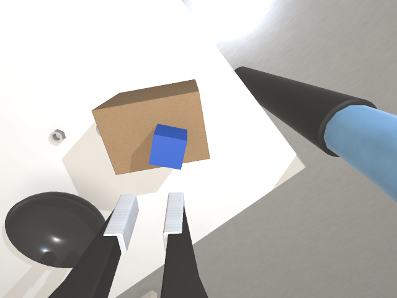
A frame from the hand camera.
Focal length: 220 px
[INFO] further back: the block seen at (168,146) or the bowl seen at (53,227): the bowl
[INFO] the spot at (229,213) z-depth: 39.3 cm
[INFO] the nut seen at (55,138) z-depth: 31.3 cm
[INFO] line length the box seen at (140,118) to the block seen at (168,146): 4.4 cm
[INFO] measured depth of the box seen at (140,118): 21.3 cm
